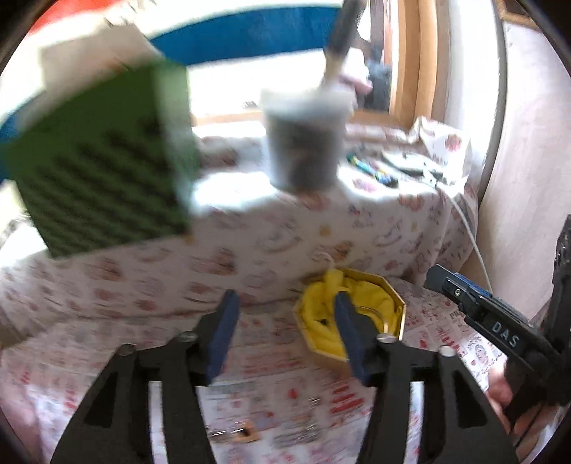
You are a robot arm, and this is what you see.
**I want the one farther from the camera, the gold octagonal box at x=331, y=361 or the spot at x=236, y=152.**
spot at x=236, y=152

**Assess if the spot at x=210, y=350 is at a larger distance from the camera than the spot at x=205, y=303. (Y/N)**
N

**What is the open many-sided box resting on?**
A patterned tablecloth

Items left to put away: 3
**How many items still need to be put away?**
3 items

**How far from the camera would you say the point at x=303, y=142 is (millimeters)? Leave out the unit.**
177

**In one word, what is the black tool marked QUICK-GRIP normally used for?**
Clamping

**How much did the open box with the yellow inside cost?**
I can't tell its price from the photo.

